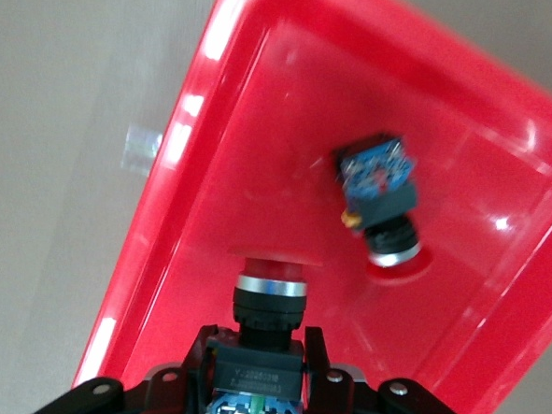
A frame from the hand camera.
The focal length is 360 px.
Any idea how far the red tray at (206, 158) is from point (261, 161)?
3.0 cm.
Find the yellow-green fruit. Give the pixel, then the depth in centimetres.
Can't see any yellow-green fruit.
More than 46 cm between the camera and point (350, 109)?
No.
Depth estimate for point (177, 158), please.
17.0 cm.
